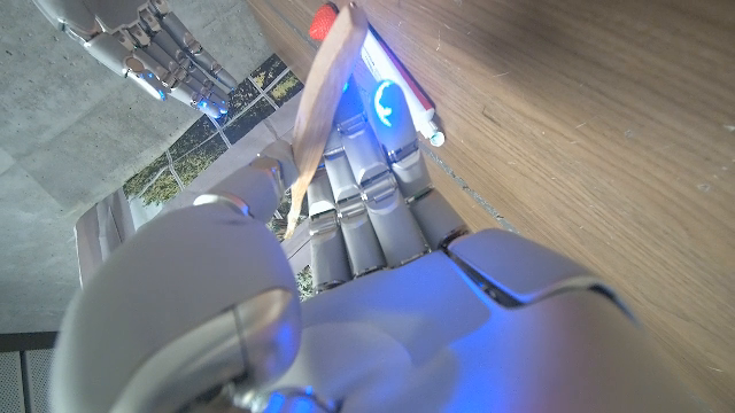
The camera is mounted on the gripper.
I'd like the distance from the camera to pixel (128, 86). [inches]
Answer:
around 30.7 inches
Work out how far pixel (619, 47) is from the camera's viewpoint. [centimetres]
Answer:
around 14.1 centimetres
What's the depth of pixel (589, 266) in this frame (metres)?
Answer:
around 0.263 metres
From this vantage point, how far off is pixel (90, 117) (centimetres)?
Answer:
around 77.5 centimetres
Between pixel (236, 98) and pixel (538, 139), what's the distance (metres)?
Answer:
around 1.003 metres
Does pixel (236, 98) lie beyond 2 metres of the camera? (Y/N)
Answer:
N
